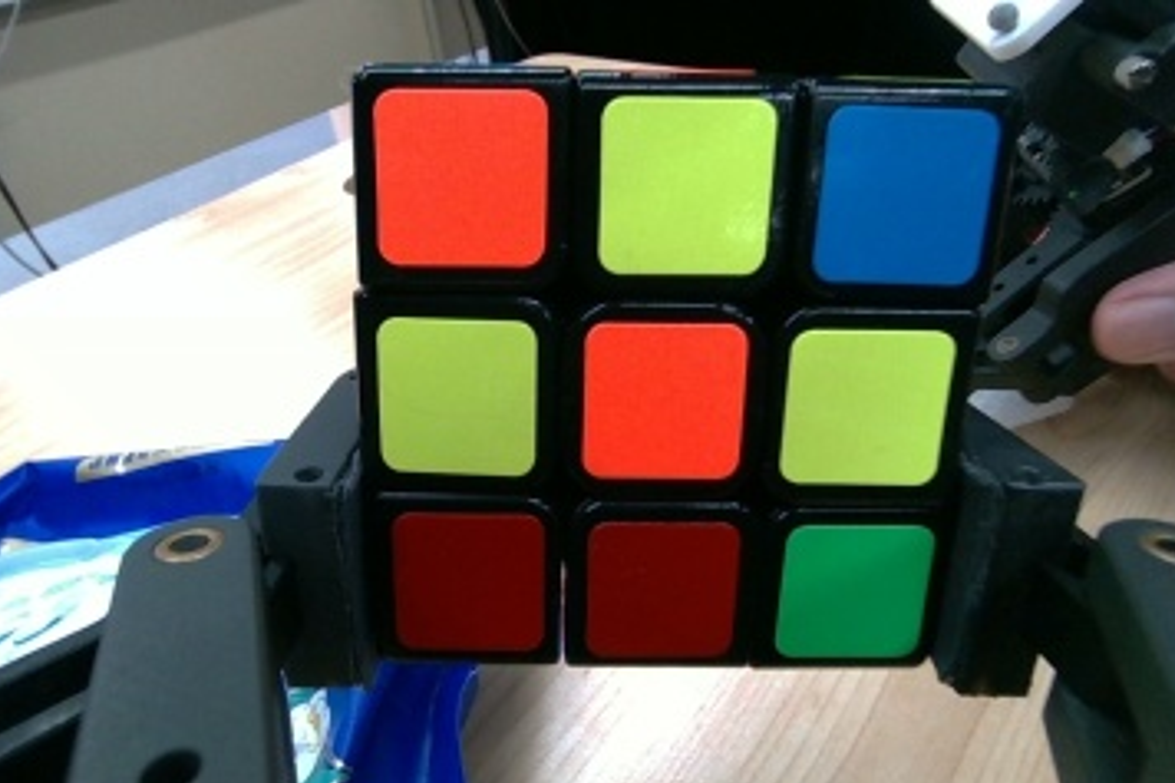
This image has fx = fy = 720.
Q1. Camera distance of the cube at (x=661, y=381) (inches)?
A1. Estimated at 2.8 inches.

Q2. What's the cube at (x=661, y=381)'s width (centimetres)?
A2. Around 6.1 centimetres across.

